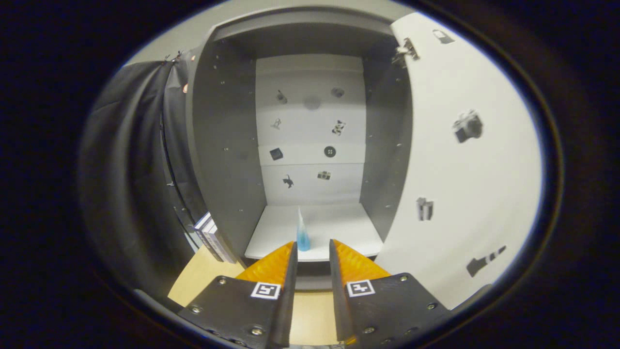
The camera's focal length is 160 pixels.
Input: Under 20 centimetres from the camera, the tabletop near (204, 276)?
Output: No
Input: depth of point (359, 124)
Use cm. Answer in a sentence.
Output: From the lens, point (359, 124) is about 47.4 centimetres away.
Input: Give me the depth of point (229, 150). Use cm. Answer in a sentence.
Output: In this image, the depth of point (229, 150) is roughly 30.0 centimetres.
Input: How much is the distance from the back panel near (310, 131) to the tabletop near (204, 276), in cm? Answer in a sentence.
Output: The vector from the back panel near (310, 131) to the tabletop near (204, 276) has a length of 83.6 centimetres.
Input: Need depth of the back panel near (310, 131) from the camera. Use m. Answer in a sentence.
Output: The back panel near (310, 131) has a depth from the camera of 0.482 metres.
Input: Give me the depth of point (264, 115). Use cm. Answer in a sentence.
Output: From where the picture was taken, point (264, 115) is about 45.7 centimetres away.
